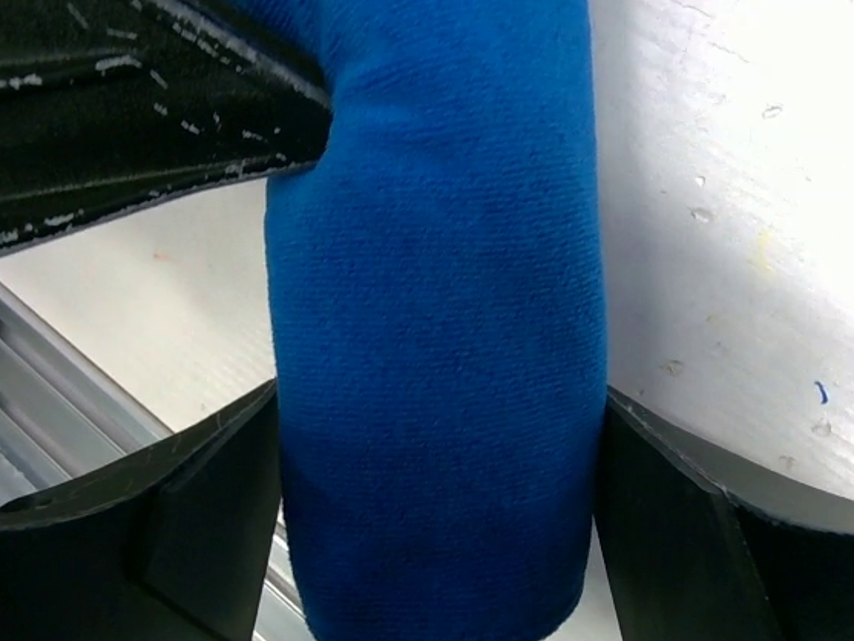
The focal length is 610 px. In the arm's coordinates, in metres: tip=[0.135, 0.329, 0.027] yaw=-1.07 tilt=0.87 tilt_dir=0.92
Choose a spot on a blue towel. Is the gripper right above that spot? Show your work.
Blue towel: pixel (436, 264)
Going straight down, the gripper lands at: (434, 393)
Error right in the image: about 0.019 m
Error up in the image: about 0.033 m
Image right, in the arm's axes = (cos(yaw), sin(yaw)) = (cos(-1.07), sin(-1.07)) = (0.480, -0.877)
Image up, in the arm's axes = (-sin(yaw), cos(yaw)) = (0.877, 0.480)
Move = error right * image right + error up * image up = 0.019 * (0.480, -0.877) + 0.033 * (0.877, 0.480) = (0.038, -0.001) m
Target = tip + move = (0.135, 0.329) + (0.038, -0.001) = (0.173, 0.328) m
Distance to move = sqrt(0.038^2 + (-0.001)^2) = 0.038 m
Lined up (within 0.02 m)? 0.038 >= 0.02, so no
